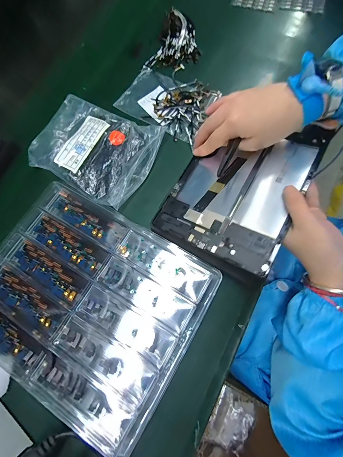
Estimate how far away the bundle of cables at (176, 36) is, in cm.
40.2
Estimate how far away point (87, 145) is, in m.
0.336
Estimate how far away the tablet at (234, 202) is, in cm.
29.2
